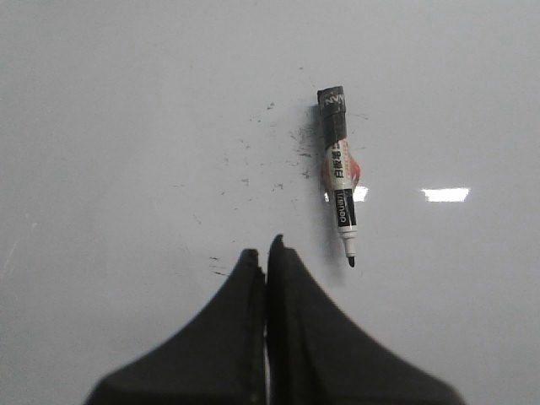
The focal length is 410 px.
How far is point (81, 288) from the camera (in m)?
0.367
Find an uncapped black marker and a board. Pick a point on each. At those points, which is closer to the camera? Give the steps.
Uncapped black marker: at (338, 178), depth ≈ 31.8 cm
Board: at (110, 127), depth ≈ 38.1 cm
Compare the depths: 31.8 < 38.1
Closer to the camera: uncapped black marker
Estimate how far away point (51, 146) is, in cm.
38.6
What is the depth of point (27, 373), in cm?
36.4
